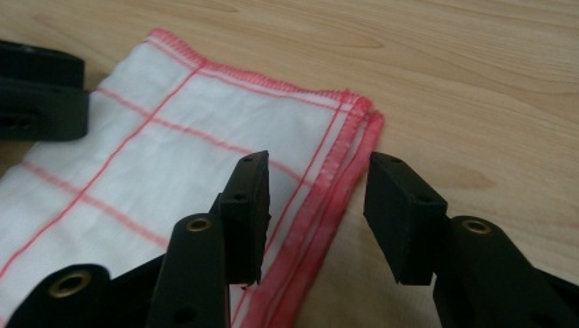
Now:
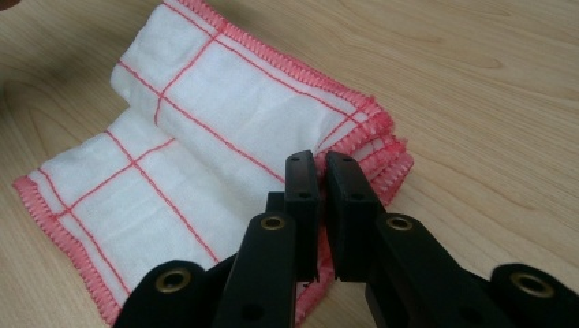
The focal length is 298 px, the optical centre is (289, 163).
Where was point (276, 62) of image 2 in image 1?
moved
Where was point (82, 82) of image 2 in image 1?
out of view
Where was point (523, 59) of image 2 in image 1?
[402, 121]
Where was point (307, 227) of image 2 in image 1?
on the gripper
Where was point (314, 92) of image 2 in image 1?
moved
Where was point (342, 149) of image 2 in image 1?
moved
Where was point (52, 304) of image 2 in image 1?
out of view
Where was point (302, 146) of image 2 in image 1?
moved
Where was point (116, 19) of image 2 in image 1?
out of view
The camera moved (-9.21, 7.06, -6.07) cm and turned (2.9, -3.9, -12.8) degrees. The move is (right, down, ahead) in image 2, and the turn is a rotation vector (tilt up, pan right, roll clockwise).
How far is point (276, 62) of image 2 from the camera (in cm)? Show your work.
Same point in image 1: it moved, so can't triangulate
Depth ~ 13.2 cm
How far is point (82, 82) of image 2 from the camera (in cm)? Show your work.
Same point in image 1: out of view, so can't triangulate
Depth ~ 19.9 cm
